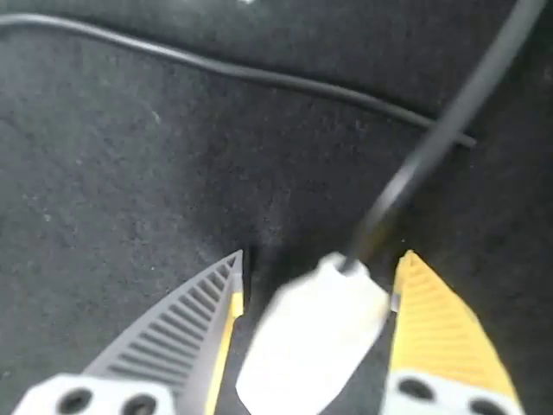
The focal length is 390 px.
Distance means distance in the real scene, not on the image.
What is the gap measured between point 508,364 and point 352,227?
7.9 cm

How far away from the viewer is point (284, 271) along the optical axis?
12.5 cm

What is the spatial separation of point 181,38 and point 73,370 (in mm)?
121

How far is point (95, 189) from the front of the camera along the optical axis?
11.6 centimetres

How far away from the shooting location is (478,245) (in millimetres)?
120

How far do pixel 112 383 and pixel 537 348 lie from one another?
0.14 m

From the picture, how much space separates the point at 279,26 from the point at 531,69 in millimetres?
65

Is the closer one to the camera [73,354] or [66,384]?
[66,384]

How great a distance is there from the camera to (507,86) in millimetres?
102

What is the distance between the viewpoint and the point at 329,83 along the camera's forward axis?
103 mm

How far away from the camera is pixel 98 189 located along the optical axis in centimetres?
11.6

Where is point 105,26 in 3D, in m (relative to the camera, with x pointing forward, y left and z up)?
(0.099, 0.040, 0.044)

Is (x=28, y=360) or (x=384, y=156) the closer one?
(x=384, y=156)

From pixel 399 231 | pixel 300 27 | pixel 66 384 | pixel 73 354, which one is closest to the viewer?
pixel 66 384

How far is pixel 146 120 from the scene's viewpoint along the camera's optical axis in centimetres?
10.8

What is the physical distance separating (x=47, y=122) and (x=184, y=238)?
0.05 metres

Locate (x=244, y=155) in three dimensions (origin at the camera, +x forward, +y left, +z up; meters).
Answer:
(0.111, 0.006, 0.013)

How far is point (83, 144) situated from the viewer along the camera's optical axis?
111mm

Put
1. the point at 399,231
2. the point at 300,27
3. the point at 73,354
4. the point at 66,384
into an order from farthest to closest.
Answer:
the point at 73,354 → the point at 399,231 → the point at 300,27 → the point at 66,384

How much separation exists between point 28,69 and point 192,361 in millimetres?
85

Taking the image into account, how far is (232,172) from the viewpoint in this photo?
0.11 m

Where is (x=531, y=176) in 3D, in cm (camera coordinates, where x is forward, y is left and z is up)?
(11.1, -7.4, 0.7)
